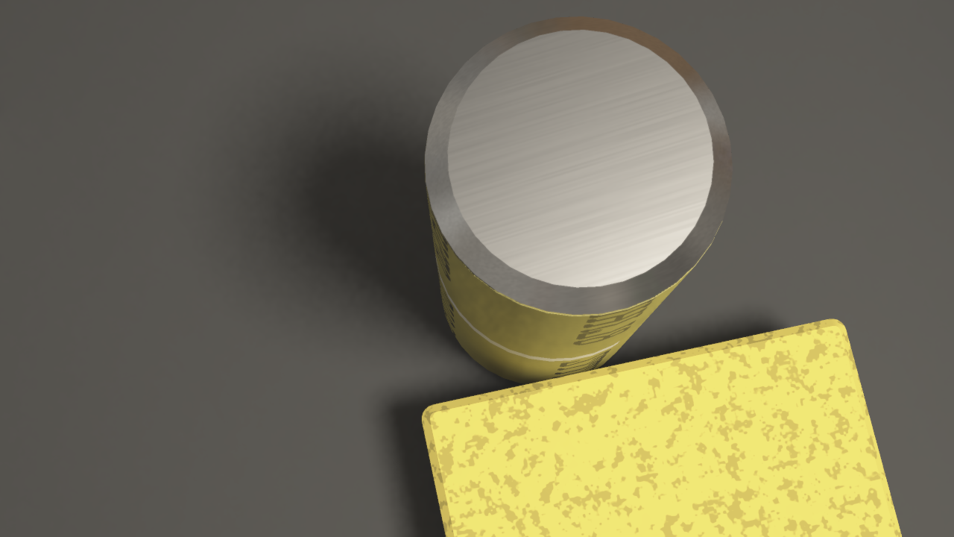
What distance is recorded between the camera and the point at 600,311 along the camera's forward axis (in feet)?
0.72

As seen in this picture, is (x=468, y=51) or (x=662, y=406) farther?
(x=468, y=51)

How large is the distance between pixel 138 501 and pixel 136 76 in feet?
0.38

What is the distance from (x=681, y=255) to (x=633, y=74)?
1.27 inches

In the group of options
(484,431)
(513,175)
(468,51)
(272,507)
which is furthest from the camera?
(468,51)

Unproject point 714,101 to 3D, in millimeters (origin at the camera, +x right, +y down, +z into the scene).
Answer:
(41, -29, 226)

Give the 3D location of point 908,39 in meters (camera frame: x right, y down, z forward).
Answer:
(0.121, -0.064, 0.366)

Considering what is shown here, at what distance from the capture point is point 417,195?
1.172 feet

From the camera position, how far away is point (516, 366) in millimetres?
309

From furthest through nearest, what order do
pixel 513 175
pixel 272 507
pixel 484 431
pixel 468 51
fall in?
pixel 468 51 > pixel 272 507 > pixel 484 431 > pixel 513 175

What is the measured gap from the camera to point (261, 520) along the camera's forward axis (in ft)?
1.12

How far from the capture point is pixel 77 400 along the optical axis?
1.137ft

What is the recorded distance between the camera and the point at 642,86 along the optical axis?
22.3cm

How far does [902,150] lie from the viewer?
0.36 m

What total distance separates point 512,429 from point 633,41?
0.12 m

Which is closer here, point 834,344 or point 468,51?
point 834,344

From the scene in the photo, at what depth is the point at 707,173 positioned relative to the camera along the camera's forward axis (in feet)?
0.72

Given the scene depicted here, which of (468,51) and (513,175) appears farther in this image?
(468,51)

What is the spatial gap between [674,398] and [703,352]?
0.044ft

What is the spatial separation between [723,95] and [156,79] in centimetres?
15.7

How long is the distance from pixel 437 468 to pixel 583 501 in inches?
1.39

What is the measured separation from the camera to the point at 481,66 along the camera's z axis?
22.4 cm

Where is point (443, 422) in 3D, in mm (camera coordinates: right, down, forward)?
(-8, 37, 310)
